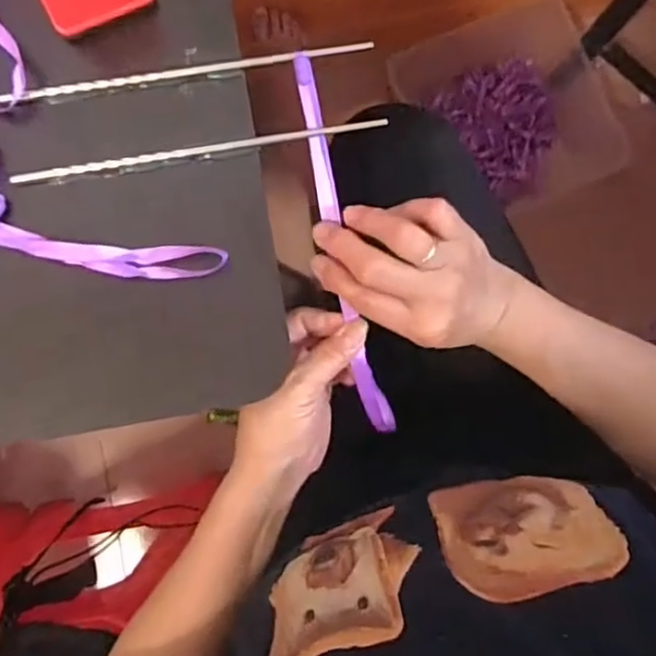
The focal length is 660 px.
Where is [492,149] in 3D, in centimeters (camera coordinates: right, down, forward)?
(28.8, -31.2, 115.4)

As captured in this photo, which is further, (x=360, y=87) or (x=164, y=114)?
(x=360, y=87)

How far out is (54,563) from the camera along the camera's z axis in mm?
766

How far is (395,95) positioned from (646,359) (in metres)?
0.750

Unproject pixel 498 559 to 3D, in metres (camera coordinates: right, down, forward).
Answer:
(0.087, 0.118, 0.338)

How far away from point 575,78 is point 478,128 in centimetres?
21.2

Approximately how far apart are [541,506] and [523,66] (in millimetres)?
1011

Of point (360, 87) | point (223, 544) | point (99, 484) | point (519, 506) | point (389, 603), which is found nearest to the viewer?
point (389, 603)

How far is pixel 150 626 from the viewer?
16.94 inches

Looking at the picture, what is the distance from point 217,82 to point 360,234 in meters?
0.126

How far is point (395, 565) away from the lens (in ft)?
1.135

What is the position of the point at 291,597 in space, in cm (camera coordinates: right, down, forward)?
(-1.9, 14.4, 35.3)

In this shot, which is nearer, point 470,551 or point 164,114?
point 470,551

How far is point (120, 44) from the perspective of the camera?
413 millimetres

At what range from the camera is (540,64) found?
120.8cm

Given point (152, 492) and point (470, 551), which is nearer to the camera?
point (470, 551)

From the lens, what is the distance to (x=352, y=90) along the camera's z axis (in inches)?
41.36

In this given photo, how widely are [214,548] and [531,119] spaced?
3.205 feet

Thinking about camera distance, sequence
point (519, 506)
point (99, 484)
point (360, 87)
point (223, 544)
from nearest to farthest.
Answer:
1. point (519, 506)
2. point (223, 544)
3. point (360, 87)
4. point (99, 484)

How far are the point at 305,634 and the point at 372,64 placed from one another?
0.903m

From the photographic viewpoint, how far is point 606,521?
0.343 metres

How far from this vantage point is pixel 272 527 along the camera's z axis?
1.439ft

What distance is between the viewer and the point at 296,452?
1.347 ft
